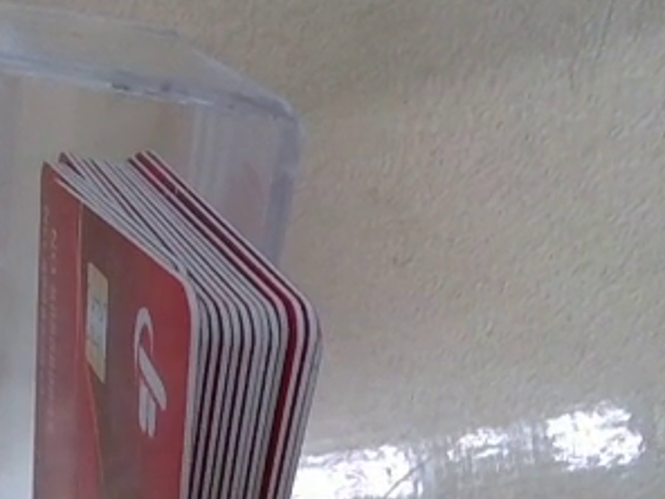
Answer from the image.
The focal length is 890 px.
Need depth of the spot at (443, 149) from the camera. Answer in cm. Estimated at 15.9 centimeters.
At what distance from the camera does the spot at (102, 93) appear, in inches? Looks like 6.1 inches.
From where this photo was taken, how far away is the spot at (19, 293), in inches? It's 6.5 inches away.
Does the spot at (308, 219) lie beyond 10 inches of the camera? no
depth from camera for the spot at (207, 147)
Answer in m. Depth: 0.158 meters.
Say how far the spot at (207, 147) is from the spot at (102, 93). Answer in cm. Around 2.1 centimeters.
